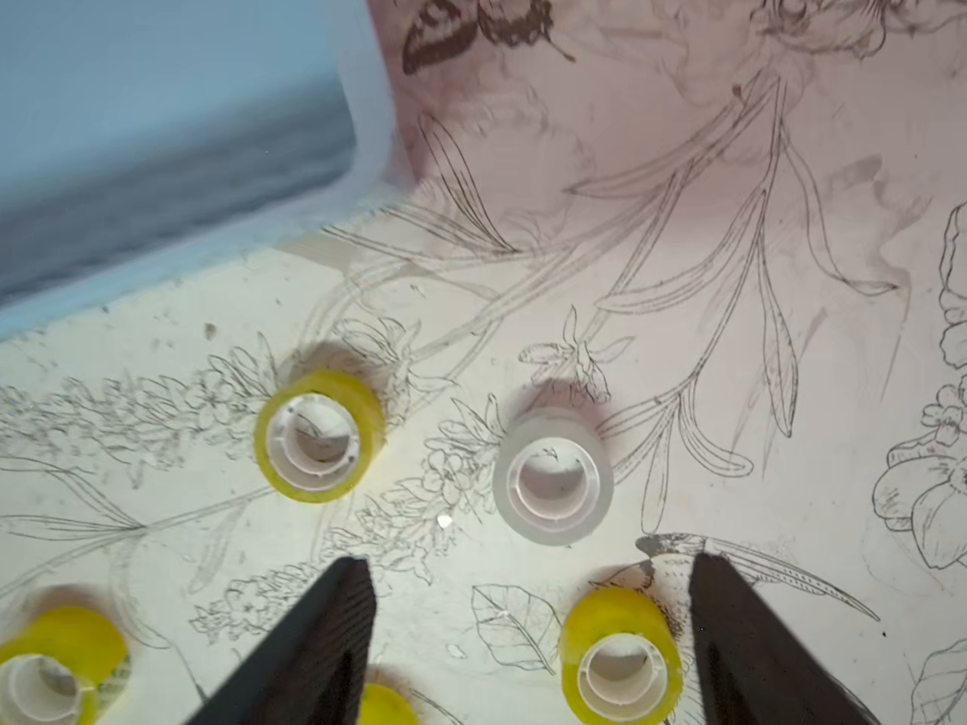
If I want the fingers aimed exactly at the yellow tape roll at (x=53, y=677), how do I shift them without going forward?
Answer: 21.0 cm left and 14.8 cm down should do it.
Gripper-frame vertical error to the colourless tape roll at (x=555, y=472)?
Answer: For the arm to point straight at the colourless tape roll at (x=555, y=472), its up/down shift in the gripper's own frame is 6.7 cm down.
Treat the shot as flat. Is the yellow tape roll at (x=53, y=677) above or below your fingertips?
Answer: The yellow tape roll at (x=53, y=677) appears below the fingertips in the shot.
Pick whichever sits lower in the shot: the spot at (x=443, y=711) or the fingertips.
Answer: The spot at (x=443, y=711) is lower in the shot.
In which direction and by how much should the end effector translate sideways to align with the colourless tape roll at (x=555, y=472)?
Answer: 0.9 cm right, roughly.
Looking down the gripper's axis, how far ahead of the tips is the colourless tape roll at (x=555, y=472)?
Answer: 9.8 cm forward.
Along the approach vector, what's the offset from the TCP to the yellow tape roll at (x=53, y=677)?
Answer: Approx. 6.5 cm.
